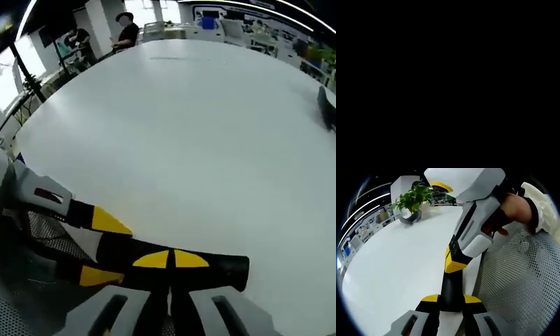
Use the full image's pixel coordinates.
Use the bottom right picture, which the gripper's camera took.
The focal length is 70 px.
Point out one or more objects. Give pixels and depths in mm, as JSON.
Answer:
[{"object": "wide white worktop", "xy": [395, 269], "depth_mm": 164}, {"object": "potted plant", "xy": [412, 201], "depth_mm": 355}, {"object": "black remote control", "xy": [451, 290], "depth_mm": 111}]

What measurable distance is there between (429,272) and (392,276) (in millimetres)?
112

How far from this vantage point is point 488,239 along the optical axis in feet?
0.207

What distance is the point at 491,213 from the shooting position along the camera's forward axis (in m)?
0.049

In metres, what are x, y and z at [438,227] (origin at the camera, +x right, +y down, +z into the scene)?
(-0.066, -0.152, 0.344)

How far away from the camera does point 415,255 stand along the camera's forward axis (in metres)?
0.201

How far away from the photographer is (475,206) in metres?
0.077

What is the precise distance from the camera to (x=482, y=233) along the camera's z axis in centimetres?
6.1

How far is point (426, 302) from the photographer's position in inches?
2.92

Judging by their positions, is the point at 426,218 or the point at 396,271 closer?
the point at 396,271

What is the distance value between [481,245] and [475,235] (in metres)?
0.012

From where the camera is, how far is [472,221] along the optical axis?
0.069 metres

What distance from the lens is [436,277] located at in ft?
0.501

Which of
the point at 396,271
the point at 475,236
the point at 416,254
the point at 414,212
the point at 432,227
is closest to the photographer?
the point at 475,236

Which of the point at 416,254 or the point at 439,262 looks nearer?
the point at 439,262

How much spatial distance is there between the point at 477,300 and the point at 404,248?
266 mm

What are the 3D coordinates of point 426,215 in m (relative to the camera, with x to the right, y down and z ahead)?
(-0.200, -0.342, 0.503)

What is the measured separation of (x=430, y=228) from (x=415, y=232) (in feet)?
0.253
